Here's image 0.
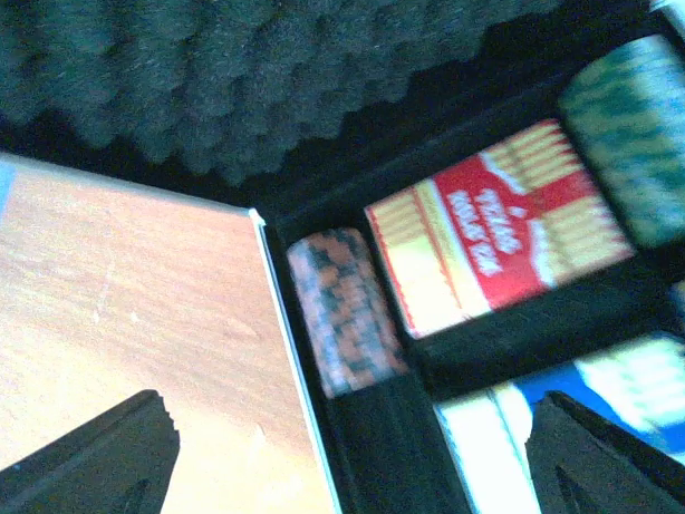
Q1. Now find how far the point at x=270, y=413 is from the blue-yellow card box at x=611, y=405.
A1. About 16.7 cm apart.

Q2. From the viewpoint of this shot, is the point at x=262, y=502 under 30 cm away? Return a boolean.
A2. True

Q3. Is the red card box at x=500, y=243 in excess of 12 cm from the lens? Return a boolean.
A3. True

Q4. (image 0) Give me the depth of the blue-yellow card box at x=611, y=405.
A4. It's 15.6 cm away.

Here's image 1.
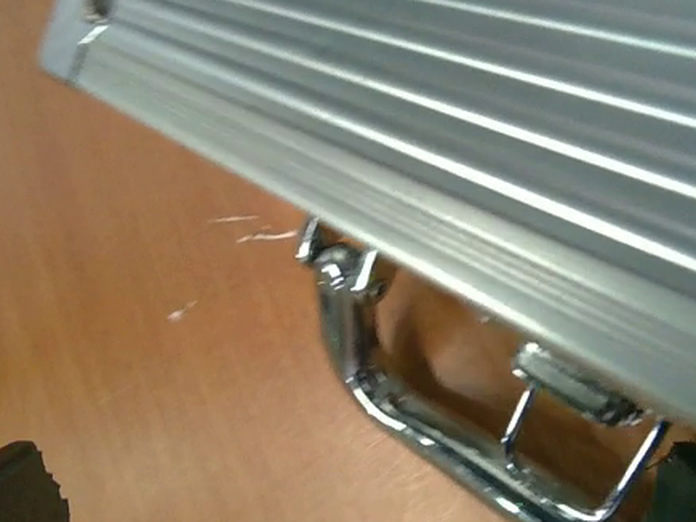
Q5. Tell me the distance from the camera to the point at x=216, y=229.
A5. Somewhere near 17.5 cm.

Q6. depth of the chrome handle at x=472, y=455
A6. Looks like 11.4 cm.

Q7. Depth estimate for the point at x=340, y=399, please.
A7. 14.4 cm or so.

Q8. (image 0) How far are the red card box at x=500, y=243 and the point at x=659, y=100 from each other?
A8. It's about 7.5 cm.

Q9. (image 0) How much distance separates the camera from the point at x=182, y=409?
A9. It's about 27.0 cm away.

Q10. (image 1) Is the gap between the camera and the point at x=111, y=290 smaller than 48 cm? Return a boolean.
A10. True

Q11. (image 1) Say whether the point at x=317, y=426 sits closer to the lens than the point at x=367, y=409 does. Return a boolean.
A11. False

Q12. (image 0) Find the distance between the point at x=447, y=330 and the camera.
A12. Somewhere near 19.1 cm.

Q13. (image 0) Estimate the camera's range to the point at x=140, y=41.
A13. That's 11.9 cm.

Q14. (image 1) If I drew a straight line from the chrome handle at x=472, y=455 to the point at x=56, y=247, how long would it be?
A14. Roughly 17.7 cm.

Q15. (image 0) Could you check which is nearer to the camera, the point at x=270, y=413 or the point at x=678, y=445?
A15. The point at x=678, y=445 is closest.

